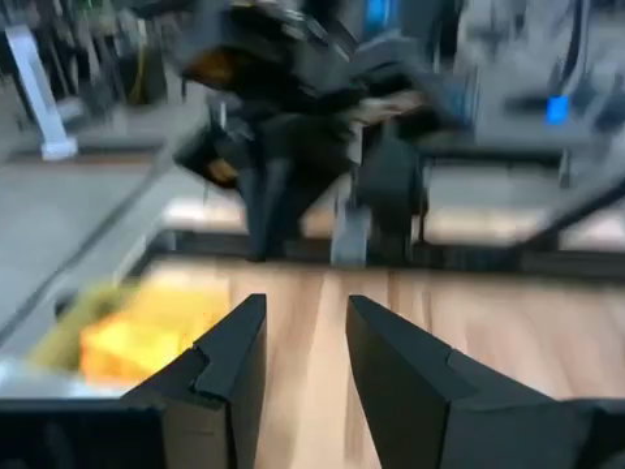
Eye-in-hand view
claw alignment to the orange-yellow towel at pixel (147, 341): left by 149 millimeters / down by 217 millimeters
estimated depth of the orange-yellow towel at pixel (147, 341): 477 millimeters
